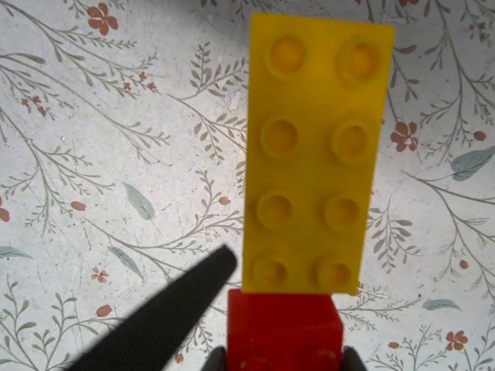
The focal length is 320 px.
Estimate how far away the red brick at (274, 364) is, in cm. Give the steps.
True size ≈ 3.0 cm
Edges: (227, 363), (338, 366)
Size in the image = √((338 - 227)² + (366 - 363)²) = 111 px
Depth = focal length · true size / size in the image = 320 · 3.0 / 111 = 8.6 cm
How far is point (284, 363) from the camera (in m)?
0.085
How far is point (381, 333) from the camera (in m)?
0.243
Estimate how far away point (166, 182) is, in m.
0.193
